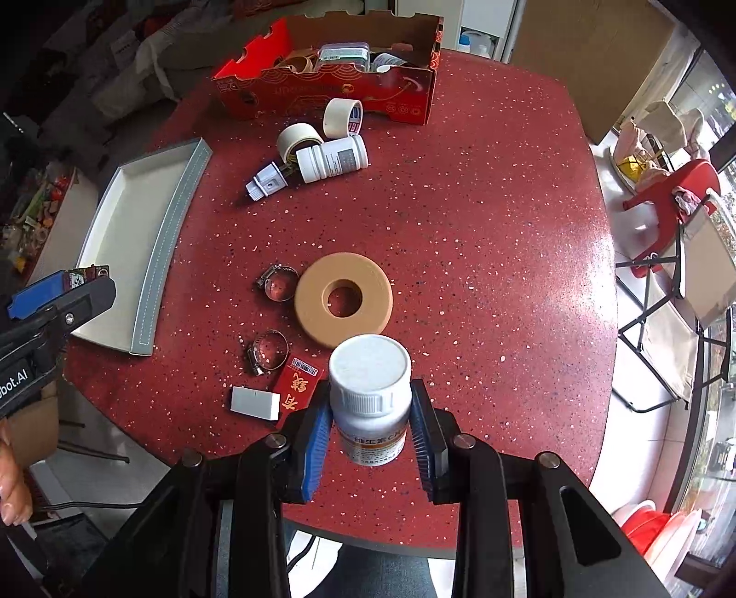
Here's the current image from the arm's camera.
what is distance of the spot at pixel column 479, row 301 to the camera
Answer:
249 mm
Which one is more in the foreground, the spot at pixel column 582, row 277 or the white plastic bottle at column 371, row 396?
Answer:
The white plastic bottle at column 371, row 396
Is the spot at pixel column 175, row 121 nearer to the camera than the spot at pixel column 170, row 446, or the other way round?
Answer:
The spot at pixel column 170, row 446
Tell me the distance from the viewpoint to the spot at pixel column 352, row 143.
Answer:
250 mm
